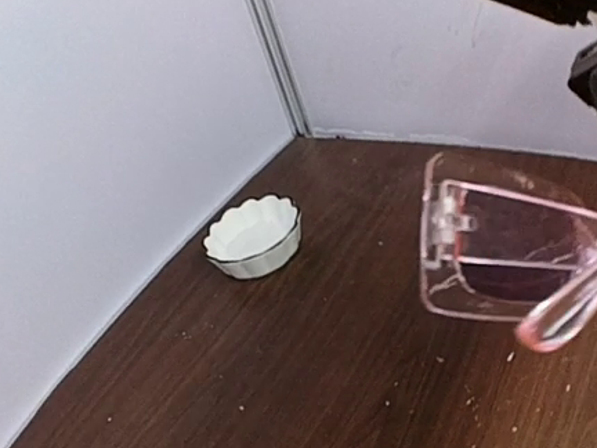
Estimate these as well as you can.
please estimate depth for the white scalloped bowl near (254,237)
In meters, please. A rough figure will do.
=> 0.66
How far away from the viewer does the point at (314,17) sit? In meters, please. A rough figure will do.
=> 0.79
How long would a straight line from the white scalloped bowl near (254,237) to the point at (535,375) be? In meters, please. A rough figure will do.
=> 0.42
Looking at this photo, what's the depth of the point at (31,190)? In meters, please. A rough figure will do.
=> 0.56
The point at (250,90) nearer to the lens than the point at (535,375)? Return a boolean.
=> false
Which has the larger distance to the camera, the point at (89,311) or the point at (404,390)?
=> point at (89,311)
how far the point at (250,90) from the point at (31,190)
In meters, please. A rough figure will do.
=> 0.44
